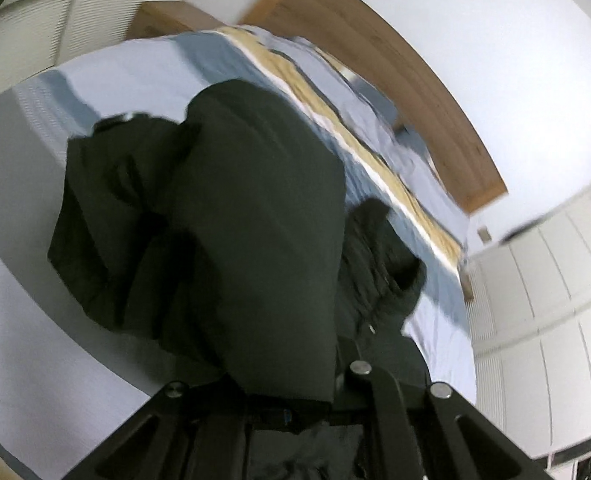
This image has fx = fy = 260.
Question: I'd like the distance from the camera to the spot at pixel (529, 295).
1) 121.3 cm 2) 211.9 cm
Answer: 1)

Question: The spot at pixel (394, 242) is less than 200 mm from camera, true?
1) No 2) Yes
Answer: 1)

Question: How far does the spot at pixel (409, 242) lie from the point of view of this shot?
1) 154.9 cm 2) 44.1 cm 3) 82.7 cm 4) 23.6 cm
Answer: 3)

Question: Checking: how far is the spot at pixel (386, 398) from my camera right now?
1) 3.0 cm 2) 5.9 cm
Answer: 2)

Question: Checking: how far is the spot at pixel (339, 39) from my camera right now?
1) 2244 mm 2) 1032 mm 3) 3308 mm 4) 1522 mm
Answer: 2)

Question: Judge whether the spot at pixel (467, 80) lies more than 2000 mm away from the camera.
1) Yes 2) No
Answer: 2)

